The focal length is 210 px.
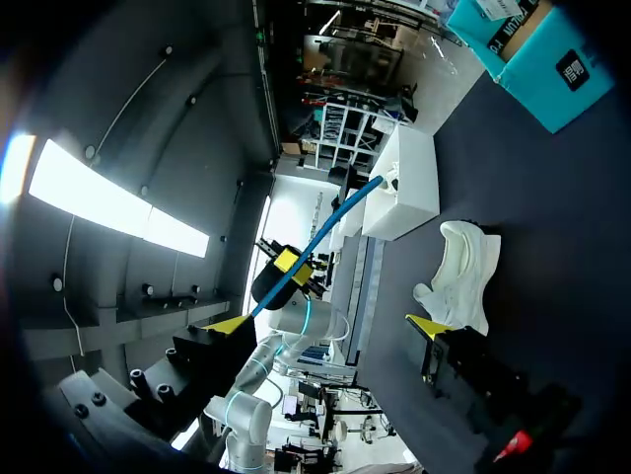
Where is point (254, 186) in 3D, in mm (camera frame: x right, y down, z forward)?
(-1943, -1461, 4945)

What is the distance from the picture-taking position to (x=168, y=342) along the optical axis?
8.335 ft

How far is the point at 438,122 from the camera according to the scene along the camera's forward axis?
1894 millimetres

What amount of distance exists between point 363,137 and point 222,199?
3.395 m

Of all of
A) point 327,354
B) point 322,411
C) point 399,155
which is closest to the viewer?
point 399,155

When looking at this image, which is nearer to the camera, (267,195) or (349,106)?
(349,106)

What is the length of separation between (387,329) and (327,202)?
4446mm

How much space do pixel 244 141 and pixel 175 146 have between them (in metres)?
2.143

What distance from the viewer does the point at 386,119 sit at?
2.956 metres

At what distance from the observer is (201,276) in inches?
145.01

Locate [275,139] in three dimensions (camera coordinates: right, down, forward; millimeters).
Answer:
(-1389, -2614, 4661)

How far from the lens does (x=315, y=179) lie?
5031mm

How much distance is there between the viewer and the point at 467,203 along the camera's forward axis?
0.409m

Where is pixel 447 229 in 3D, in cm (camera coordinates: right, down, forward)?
(20.8, -2.4, 32.8)

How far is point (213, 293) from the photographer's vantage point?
4262 mm

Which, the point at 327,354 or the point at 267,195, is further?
the point at 267,195

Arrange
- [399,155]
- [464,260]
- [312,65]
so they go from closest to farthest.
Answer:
[464,260], [399,155], [312,65]

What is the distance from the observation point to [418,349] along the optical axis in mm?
82

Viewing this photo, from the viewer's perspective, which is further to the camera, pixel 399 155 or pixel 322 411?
pixel 322 411

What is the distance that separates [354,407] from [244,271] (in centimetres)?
379.1

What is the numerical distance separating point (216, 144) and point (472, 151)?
412.8 centimetres

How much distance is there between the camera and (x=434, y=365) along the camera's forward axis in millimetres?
67

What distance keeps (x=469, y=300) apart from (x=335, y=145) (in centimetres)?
421.5
